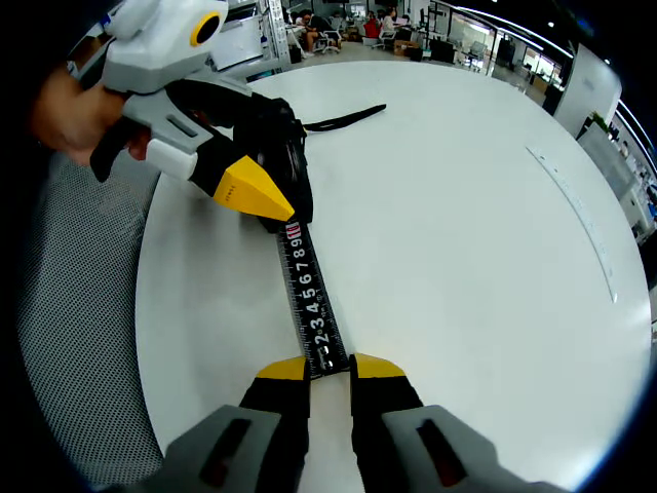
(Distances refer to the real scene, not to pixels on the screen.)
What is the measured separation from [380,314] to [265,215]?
96 millimetres

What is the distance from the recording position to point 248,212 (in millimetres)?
121

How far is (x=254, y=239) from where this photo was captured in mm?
170

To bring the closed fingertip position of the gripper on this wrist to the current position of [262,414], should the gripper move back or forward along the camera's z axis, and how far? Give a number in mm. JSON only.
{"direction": "back", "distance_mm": 70}

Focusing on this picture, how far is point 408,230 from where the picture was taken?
0.16 meters

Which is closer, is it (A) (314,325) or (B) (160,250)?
(A) (314,325)

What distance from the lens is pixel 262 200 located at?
116 mm

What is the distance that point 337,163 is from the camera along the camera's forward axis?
203 mm

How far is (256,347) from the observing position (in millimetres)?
132

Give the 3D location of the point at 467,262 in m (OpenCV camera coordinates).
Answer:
(0.107, 0.007, 0.147)

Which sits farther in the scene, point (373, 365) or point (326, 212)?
point (326, 212)

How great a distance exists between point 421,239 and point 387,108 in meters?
0.22

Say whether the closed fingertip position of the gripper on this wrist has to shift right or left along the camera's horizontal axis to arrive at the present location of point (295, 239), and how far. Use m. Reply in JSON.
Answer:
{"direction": "left", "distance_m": 0.030}

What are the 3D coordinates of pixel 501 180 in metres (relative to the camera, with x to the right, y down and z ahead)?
(0.198, -0.085, 0.185)

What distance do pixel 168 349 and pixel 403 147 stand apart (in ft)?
1.00

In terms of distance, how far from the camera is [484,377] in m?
0.11

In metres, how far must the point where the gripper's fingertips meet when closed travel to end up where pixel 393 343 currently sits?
0.04

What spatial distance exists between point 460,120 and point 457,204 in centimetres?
19.4

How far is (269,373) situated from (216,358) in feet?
0.25

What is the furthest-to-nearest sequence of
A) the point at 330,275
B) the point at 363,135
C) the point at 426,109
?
the point at 426,109 → the point at 363,135 → the point at 330,275

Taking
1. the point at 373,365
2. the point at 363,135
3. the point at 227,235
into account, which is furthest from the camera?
the point at 363,135

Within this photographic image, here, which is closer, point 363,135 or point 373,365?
point 373,365

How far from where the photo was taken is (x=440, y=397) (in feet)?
0.35

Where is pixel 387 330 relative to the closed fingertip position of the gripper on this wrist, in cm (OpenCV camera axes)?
(3.2, -1.2, 0.6)

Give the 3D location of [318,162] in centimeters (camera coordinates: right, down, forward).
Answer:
(-1.3, -9.1, 20.5)

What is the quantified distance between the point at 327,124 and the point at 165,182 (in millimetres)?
236

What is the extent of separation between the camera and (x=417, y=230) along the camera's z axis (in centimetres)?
16.2
